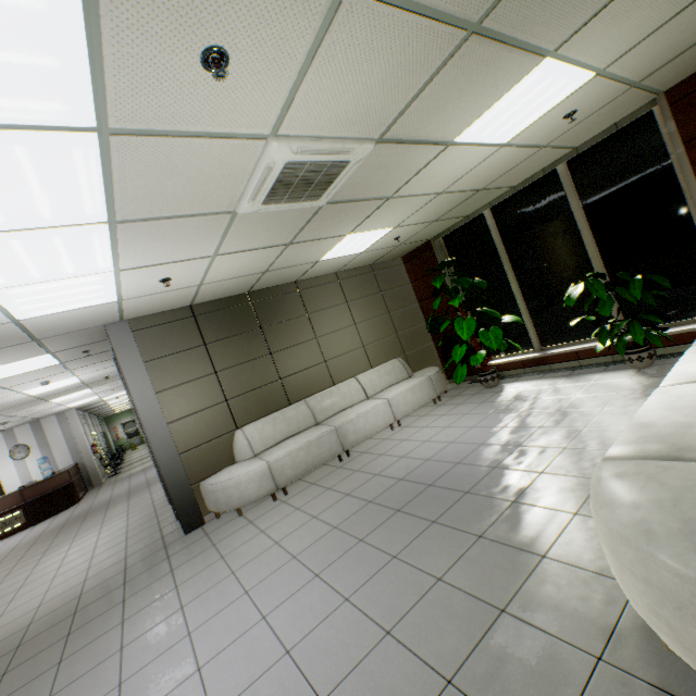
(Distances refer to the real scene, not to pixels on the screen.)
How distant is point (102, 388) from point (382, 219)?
11373mm

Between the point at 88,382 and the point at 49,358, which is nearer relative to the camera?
the point at 49,358

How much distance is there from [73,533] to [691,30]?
12.4 m

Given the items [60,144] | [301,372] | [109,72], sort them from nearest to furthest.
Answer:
[109,72] → [60,144] → [301,372]

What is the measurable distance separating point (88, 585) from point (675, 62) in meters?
9.21

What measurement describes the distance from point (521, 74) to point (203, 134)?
2517mm

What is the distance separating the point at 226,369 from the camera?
586 cm

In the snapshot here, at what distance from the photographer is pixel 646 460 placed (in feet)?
6.14

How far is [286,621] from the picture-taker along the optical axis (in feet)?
8.49

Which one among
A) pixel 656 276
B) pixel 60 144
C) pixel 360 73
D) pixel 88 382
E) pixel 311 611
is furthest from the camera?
pixel 88 382

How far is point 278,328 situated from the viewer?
6480 millimetres

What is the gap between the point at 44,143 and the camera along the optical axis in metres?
1.80

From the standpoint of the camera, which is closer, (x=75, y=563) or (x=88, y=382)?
(x=75, y=563)

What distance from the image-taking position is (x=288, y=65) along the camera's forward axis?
1889 millimetres

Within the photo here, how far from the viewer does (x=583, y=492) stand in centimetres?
277

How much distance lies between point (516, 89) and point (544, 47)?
16.6 inches

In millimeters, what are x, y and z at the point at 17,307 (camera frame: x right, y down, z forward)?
(-3320, -410, 3500)

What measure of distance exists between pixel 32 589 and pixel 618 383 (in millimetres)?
8952

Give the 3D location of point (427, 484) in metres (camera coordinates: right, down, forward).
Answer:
(0.89, 1.51, 3.86)

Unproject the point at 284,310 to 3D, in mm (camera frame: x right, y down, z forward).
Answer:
(-1208, -713, 6609)

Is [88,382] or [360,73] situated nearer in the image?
[360,73]

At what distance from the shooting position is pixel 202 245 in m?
3.68

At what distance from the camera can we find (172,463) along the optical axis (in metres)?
5.16
